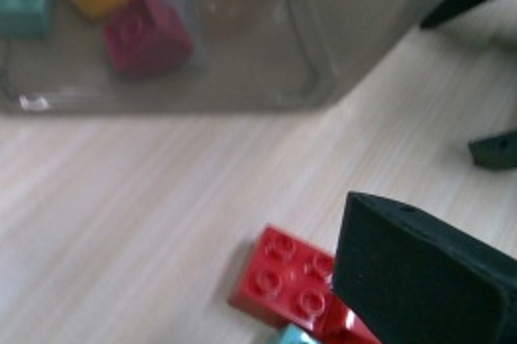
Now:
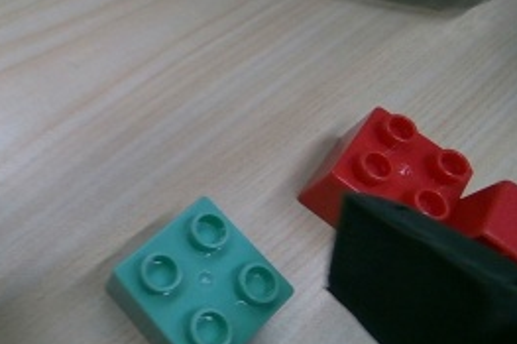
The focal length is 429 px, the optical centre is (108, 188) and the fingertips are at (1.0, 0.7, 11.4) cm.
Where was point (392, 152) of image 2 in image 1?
[280, 263]
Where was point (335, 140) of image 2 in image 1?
[249, 245]
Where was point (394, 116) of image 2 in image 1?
[278, 229]
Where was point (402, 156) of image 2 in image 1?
[288, 265]
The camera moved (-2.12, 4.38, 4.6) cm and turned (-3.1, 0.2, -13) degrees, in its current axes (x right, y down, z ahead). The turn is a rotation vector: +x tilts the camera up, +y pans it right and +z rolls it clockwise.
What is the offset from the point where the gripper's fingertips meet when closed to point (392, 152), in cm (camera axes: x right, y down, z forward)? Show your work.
Match in image 1: (280, 263)
Lens distortion: small
With the camera's turn undone = (280, 263) rotated by (3.1, -0.2, 13) degrees = (258, 275)
Shift in x = 258 - 392 = -134 px
Pixels from centre = 258 - 108 = 150 px
Depth = (focal length · move right - pixels from centre · move ahead) / shift = (429 · (-2.12) - 150 · 4.6) / (-134) = (-909.48 - 690) / (-134) = -1599.48 / (-134) = 11.9 cm
Right of the camera = (x - centre x) · depth / focal length = (392 - 108) · 11.9 / 429 = 7.9 cm
Down from the camera = (y - centre y) · depth / focal length = (152 - 188) · 11.9 / 429 = -1.0 cm
From the fingertips = (right, down, depth) - fingertips = (7.9, -1.0, 11.9) - (1.0, 0.7, 11.4) = (6.9, -1.7, 0.5) cm
If I closed now, would that point be between the fingertips? no
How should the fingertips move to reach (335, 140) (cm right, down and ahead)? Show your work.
Match in image 1: (249, 245)
Lens distortion: small
With the camera's turn undone = (249, 245) rotated by (3.1, -0.2, 13) degrees = (233, 251)
Shift in y = 251 - 140 = 111 px
Pixels from centre = 251 - 188 = 63 px
Depth = (focal length · move down - pixels from centre · move ahead) / shift = (429 · 4.38 - 63 · 4.6) / 111 = (1879.02 - 289.8) / 111 = 1589.22 / 111 = 14.3 cm
Right of the camera = (x - centre x) · depth / focal length = (335 - 108) · 14.3 / 429 = 7.6 cm
Down from the camera = (y - centre y) · depth / focal length = (140 - 188) · 14.3 / 429 = -1.6 cm
From the fingertips = (right, down, depth) - fingertips = (7.6, -1.6, 14.3) - (1.0, 0.7, 11.4) = (6.6, -2.3, 2.9) cm
If I closed now, would that point be between the fingertips? no
